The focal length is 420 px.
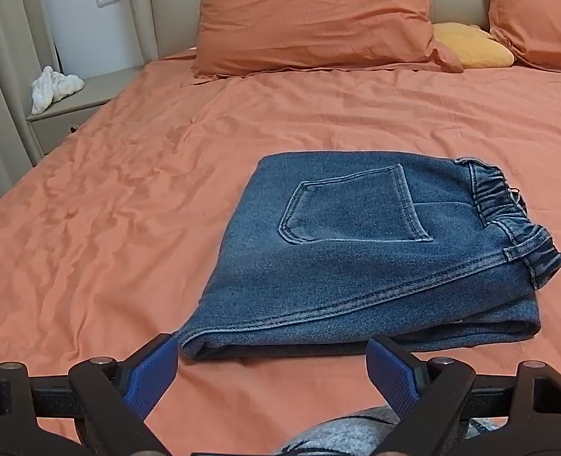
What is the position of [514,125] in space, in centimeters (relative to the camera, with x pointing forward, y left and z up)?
(63.7, -41.7, 18.5)

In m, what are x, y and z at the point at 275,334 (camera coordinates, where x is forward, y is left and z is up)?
(0.330, 0.004, -0.086)

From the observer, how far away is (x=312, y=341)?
0.331m

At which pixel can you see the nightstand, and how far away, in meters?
(75, 104), 1.324 meters

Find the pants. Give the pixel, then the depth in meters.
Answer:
(373, 260), 0.333 meters

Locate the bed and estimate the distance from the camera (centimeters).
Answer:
(47, 260), 49.4 centimeters

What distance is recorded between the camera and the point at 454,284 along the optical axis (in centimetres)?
31.2

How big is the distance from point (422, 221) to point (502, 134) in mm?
367

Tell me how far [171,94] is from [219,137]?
36.5cm

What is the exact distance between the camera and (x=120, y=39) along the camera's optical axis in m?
1.463

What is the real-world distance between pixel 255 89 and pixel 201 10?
1.312 feet

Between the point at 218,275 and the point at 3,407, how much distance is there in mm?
302

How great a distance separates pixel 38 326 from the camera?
399mm

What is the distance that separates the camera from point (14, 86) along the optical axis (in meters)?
1.262

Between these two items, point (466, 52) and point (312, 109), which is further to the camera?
point (466, 52)

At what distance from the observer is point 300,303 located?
13.45 inches

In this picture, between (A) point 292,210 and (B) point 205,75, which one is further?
(B) point 205,75

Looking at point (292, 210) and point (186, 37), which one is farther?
point (186, 37)

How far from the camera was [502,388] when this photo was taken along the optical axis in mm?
85

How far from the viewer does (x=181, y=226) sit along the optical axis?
20.43 inches
